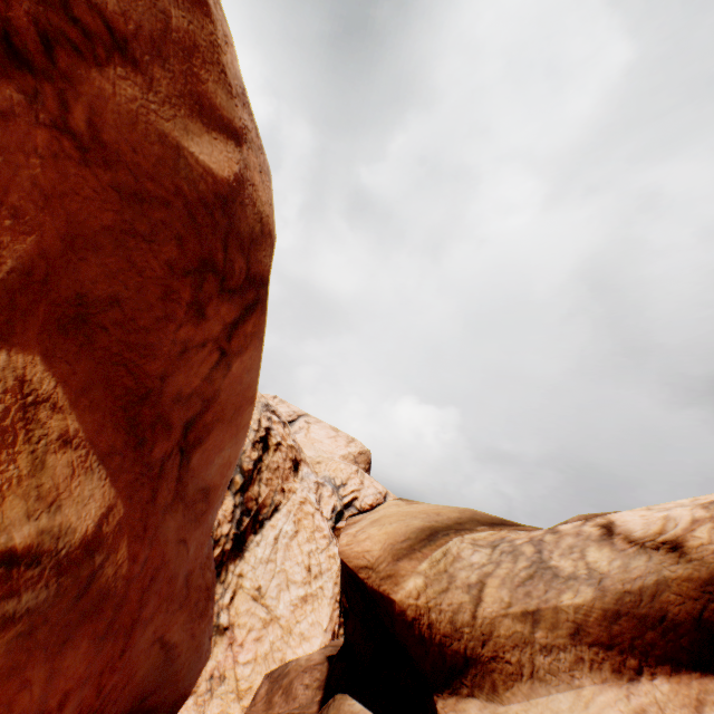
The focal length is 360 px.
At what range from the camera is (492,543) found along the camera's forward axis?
4273 millimetres

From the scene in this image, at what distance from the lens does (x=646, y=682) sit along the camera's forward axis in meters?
3.12

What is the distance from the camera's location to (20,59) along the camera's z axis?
2512 mm

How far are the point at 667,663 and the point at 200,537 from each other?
6377mm

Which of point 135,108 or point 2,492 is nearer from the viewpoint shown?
point 2,492

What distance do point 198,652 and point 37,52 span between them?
9.07 m

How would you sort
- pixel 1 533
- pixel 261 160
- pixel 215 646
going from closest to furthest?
pixel 1 533
pixel 261 160
pixel 215 646

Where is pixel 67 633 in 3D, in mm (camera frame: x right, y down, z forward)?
(-2522, 2405, 3109)

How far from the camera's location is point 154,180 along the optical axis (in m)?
3.59

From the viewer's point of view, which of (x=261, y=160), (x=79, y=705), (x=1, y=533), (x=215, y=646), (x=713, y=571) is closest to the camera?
(x=1, y=533)

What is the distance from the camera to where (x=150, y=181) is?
3.55 meters

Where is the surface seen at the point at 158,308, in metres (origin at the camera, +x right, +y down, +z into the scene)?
(-2.21, -0.54, 3.99)

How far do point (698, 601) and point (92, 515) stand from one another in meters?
5.41

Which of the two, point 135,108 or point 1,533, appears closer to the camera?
point 1,533

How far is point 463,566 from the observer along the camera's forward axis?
13.1 feet

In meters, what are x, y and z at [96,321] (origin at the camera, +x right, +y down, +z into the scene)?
(-2.50, -0.34, 3.43)

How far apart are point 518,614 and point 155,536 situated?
166 inches

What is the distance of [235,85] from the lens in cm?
486

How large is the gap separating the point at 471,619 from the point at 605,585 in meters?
1.33

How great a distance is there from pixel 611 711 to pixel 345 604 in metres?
31.4

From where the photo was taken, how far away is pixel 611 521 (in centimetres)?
384

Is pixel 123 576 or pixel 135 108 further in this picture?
pixel 123 576

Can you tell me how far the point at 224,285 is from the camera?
4902mm
